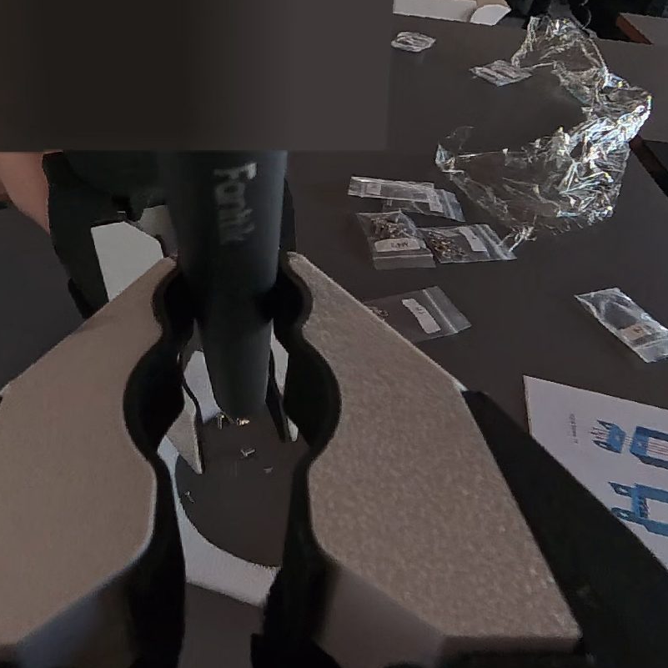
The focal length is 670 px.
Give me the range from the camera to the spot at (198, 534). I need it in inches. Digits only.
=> 11.0
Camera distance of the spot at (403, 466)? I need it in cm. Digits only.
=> 8.5
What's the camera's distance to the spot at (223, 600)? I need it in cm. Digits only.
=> 27.3
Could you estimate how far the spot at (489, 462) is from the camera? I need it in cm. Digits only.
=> 8.7
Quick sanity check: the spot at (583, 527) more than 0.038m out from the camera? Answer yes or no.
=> Yes
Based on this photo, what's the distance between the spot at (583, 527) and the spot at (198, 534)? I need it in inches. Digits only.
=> 8.9
